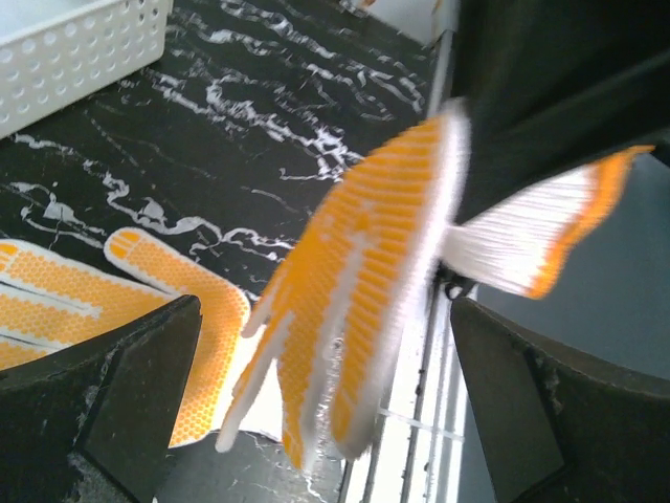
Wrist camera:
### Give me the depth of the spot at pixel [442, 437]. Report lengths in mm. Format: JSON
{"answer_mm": 327}

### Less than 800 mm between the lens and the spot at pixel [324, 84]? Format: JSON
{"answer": true}

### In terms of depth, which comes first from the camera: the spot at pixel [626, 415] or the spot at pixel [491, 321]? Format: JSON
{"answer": "spot at pixel [626, 415]"}

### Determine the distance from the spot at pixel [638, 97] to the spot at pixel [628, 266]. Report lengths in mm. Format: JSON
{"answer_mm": 523}

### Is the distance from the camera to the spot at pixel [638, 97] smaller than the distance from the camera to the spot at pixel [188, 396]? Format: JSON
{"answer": true}

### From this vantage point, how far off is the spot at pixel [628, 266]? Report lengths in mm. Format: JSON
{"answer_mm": 517}

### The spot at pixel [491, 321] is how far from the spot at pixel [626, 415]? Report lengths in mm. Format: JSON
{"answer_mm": 54}

